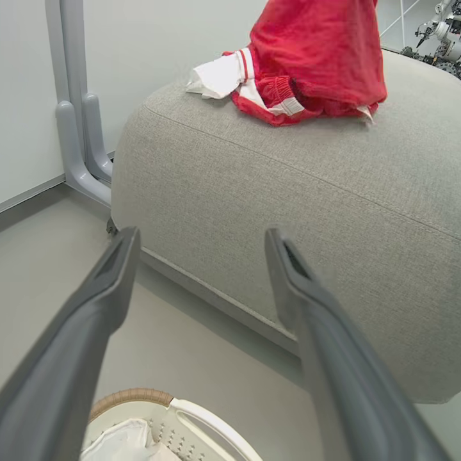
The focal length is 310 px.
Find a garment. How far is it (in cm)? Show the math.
Pixel: (305, 72)
Opposite edges: (193, 70), (381, 52)
Apparent span = √((381 - 193)² + (70 - 52)²) = 189 px
Actual span ≈ 21.8 cm
Distance = focal length · actual span / apparent span = 310 · 21.8 / 189 = 35.8 cm
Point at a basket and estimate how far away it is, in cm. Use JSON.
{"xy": [169, 413], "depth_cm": 30.9}
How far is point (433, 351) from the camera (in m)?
0.325
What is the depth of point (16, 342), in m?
0.468
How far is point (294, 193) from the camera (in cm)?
34.1
